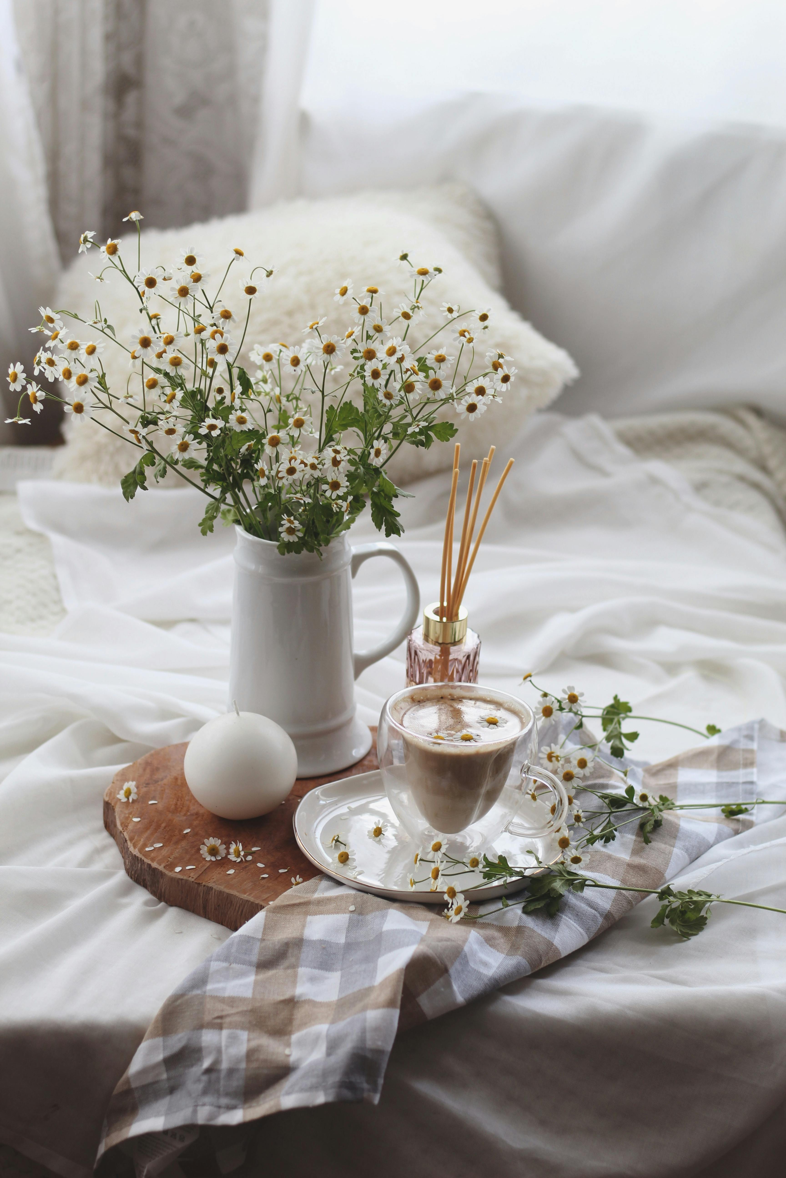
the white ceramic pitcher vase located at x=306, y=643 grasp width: 0.112 m
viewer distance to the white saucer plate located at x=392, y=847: 0.887 m
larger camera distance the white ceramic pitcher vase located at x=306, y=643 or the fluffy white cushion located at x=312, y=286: The fluffy white cushion
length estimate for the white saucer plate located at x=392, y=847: 0.159 m
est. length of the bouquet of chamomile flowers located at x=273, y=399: 0.285 m
